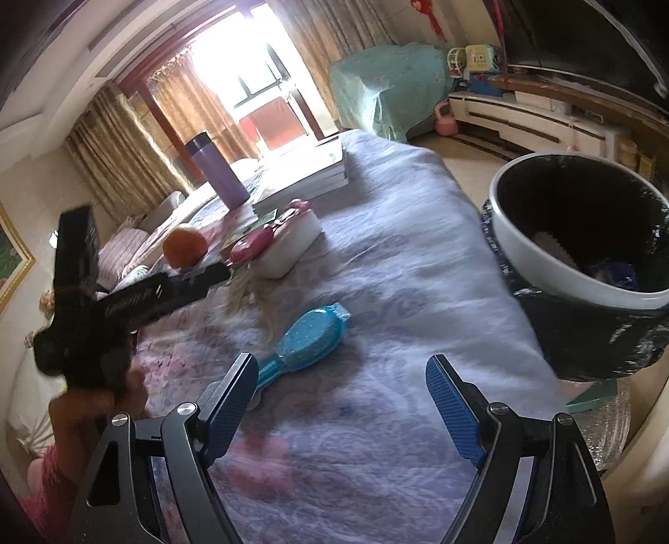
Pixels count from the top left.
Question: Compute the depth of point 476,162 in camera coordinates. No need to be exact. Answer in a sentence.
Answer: Relative to the camera, point 476,162 sits at a depth of 106 cm.

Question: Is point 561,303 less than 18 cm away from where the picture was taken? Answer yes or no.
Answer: yes

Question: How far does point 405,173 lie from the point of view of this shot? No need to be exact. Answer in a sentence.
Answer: The camera sees point 405,173 at a depth of 26 cm.

